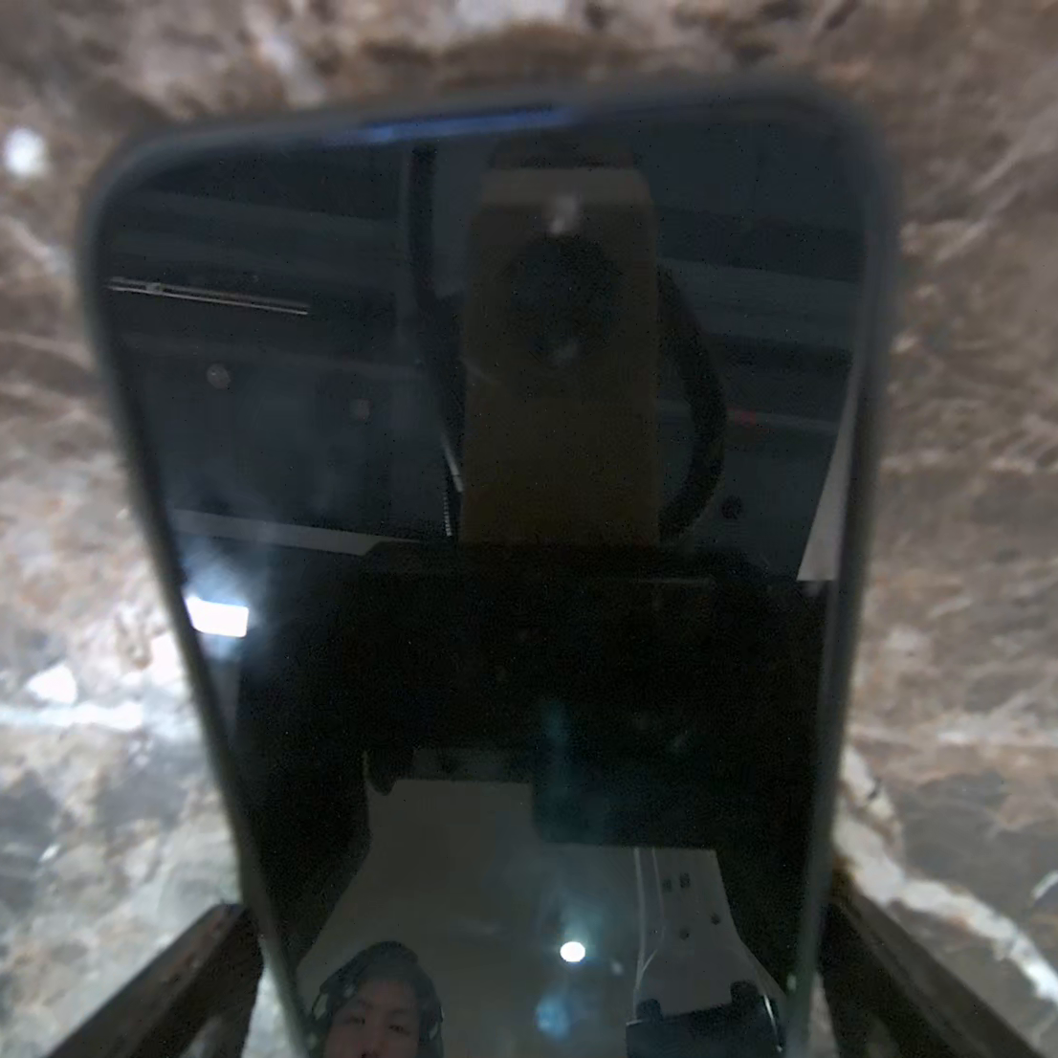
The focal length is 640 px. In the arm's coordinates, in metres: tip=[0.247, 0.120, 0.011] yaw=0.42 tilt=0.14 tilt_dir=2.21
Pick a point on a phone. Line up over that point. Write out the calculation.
Phone: at (486, 477)
Going straight down, the gripper lands at: (535, 937)
Error right in the image ~ -0.005 m
Error up in the image ~ 0.064 m
Image right, in the arm's axes = (cos(yaw), sin(yaw)) = (cos(0.42), sin(0.42)) = (0.913, 0.408)
Image up, in the arm's axes = (-sin(yaw), cos(yaw)) = (-0.408, 0.913)
Move = error right * image right + error up * image up = -0.005 * (0.913, 0.408) + 0.064 * (-0.408, 0.913) = (-0.031, 0.056) m
Target = tip + move = (0.247, 0.120) + (-0.031, 0.056) = (0.216, 0.176) m
Length of the move = sqrt((-0.031)**2 + 0.056**2) = 0.064 m
Already lined up (within 0.02 m)? 0.064 >= 0.02, so no
